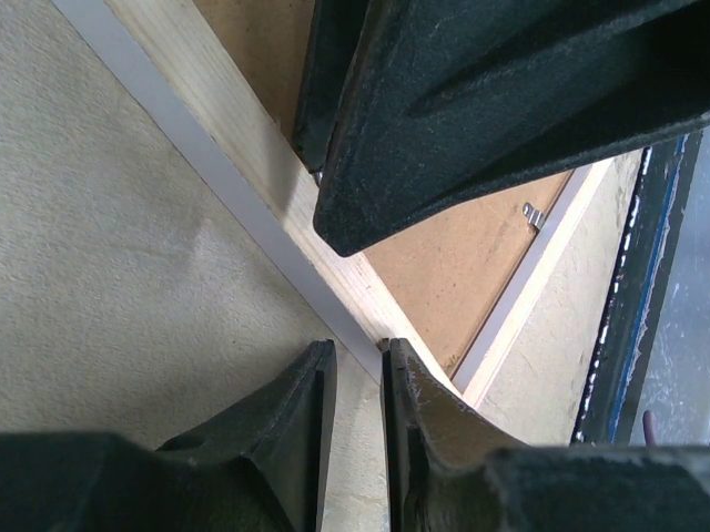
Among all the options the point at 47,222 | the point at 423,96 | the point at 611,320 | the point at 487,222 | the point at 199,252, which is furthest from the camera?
the point at 611,320

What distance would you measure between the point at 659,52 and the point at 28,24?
0.118 m

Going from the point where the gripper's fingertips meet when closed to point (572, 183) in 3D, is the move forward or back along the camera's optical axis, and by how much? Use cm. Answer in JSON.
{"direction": "forward", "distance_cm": 8.8}

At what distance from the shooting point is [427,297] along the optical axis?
0.175 metres

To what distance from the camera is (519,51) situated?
74 millimetres

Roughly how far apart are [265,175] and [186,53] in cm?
2.9

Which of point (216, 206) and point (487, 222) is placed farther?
point (487, 222)

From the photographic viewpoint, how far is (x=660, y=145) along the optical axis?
1.180 ft

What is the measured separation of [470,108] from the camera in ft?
0.274

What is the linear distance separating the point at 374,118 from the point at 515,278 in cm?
14.8

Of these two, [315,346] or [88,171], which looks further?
[315,346]

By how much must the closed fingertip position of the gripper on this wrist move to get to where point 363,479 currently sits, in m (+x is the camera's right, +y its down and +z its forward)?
(0.001, 0.054, 0.031)

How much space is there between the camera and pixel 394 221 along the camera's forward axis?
100 mm

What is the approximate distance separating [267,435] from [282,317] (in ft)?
0.225

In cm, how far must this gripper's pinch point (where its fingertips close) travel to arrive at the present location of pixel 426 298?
3.9

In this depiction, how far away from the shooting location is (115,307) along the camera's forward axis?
113 mm

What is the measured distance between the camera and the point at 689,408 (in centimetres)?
54.4

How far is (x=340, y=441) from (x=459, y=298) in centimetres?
7.1

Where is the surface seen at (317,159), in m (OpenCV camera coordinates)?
(-0.010, -0.028, 0.127)

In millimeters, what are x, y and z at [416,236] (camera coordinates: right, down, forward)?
(22, -10, 167)

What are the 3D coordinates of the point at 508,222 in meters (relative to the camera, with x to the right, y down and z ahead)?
(0.068, -0.019, 0.206)

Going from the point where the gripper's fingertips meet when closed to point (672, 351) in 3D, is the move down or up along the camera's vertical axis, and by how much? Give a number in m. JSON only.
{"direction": "down", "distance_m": 0.060}

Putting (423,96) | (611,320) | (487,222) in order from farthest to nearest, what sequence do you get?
1. (611,320)
2. (487,222)
3. (423,96)

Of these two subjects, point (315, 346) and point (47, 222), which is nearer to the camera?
point (47, 222)

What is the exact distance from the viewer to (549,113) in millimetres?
87

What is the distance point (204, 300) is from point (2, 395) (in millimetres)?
45

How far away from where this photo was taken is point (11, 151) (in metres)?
0.097
